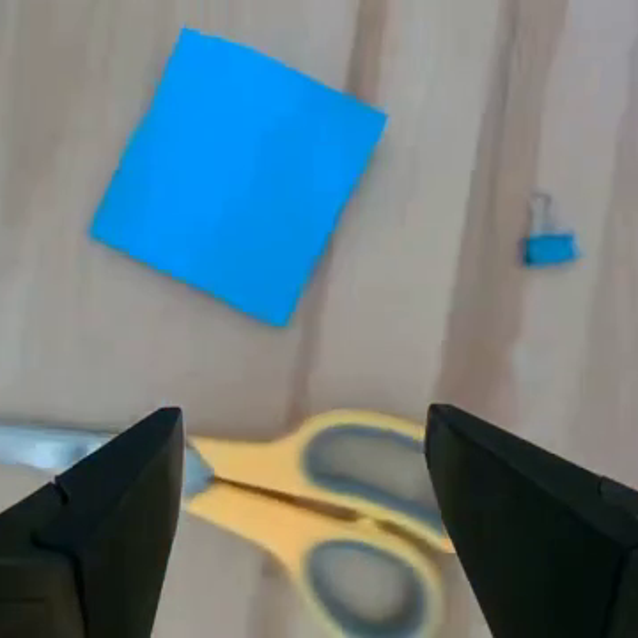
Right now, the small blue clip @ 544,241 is 130 mm from the gripper tips.
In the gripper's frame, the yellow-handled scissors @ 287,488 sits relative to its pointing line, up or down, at 56 mm down.
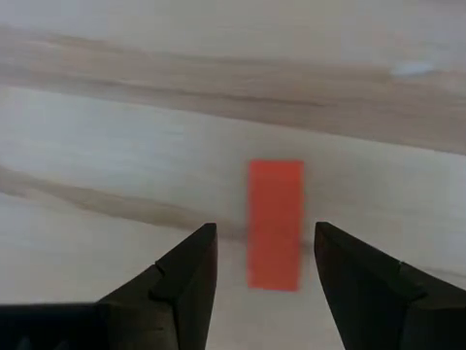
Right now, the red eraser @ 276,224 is 18 mm from the gripper tips.
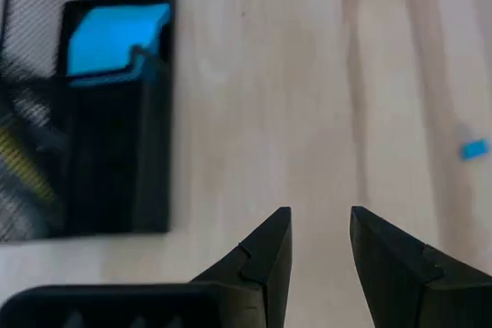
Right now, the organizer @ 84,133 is 209 mm from the gripper tips.
